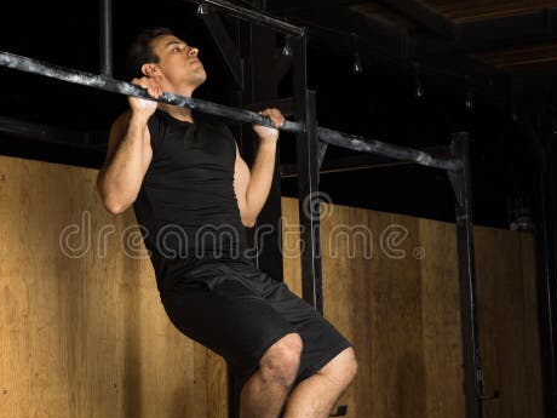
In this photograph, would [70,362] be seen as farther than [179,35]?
No

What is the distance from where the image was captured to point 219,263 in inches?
120

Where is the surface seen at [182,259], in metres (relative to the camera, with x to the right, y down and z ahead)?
(-0.29, 0.15, 3.04)

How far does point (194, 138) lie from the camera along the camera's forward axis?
3221mm

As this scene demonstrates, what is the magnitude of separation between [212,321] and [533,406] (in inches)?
182

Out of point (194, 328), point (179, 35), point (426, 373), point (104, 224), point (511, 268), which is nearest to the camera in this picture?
point (194, 328)

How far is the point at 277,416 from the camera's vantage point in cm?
291

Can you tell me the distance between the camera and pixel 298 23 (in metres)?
4.70

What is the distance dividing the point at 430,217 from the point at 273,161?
3.96m

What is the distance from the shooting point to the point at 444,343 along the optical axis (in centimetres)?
589

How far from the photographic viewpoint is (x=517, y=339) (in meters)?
6.82

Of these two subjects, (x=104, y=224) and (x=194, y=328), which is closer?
(x=194, y=328)

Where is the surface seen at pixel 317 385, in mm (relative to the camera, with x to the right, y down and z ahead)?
(113, 510, 2954)

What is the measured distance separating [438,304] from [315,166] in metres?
2.73

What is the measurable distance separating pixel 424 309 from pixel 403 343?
1.06 feet

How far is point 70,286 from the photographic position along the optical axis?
343cm

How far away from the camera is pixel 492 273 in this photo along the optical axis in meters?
6.55

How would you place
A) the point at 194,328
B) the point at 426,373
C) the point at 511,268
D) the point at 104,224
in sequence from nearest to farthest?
the point at 194,328 → the point at 104,224 → the point at 426,373 → the point at 511,268

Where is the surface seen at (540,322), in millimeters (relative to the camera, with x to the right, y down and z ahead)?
(1809, 786, 7132)

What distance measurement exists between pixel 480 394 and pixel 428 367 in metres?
1.67

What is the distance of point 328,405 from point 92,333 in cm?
94

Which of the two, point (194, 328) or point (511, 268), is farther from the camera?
point (511, 268)

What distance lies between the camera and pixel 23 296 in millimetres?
3258
